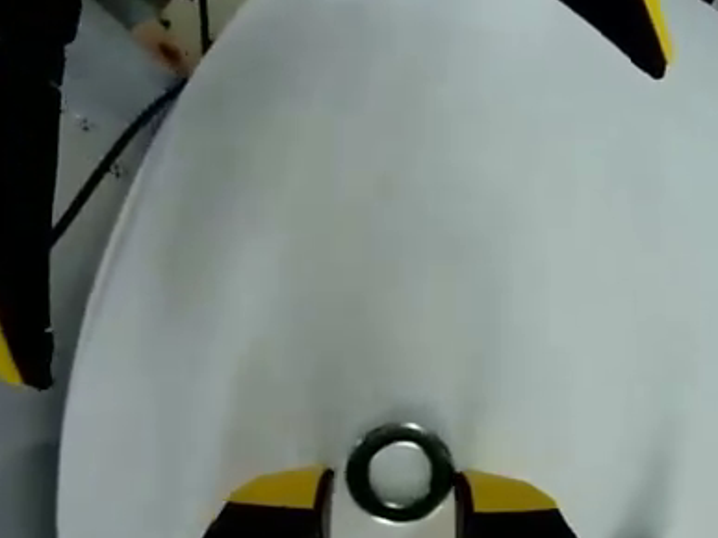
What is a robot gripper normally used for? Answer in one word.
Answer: Grasping
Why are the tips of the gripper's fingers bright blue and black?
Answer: They are not blue; the gripper's fingers are yellow and black.
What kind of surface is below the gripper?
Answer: A smooth white tabletop with a curved edge
Could you estimate how far point 269,102 is from the camera?
Answer: 162 mm
